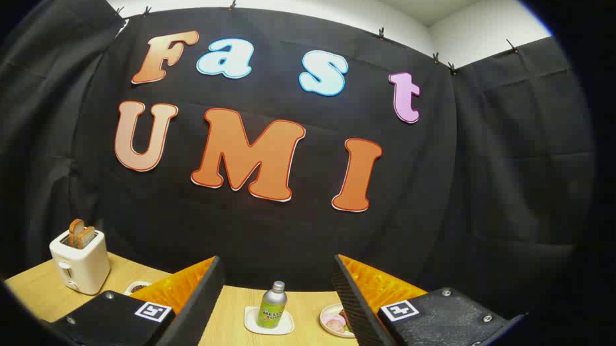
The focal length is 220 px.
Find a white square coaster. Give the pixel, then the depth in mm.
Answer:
(250,323), 446 mm

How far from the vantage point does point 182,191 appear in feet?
2.29

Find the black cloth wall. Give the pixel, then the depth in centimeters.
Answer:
(261, 241), 74.9 centimeters

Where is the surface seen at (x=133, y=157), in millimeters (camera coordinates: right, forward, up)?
(-680, 652, 71)

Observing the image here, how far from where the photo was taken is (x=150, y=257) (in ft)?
2.20

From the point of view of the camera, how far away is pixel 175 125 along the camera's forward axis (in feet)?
2.25

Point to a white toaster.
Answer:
(80, 259)

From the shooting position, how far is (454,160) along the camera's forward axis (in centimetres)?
97.3

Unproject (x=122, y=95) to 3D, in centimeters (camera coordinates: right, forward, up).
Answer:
(-78.9, 62.8, 39.4)

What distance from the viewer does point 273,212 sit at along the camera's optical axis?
0.76 metres

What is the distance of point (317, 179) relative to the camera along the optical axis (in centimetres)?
79.4

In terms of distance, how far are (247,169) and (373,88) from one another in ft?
2.20

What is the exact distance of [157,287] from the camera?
80 millimetres

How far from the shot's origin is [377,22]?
3.263 feet

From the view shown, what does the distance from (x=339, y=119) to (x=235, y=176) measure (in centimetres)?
46.4

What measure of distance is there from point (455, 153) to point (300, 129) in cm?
85.5

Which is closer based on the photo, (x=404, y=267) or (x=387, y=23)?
(x=404, y=267)

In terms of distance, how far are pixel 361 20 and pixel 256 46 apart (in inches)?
28.95

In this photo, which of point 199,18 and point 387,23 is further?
point 387,23

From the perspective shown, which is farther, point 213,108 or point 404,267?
point 404,267
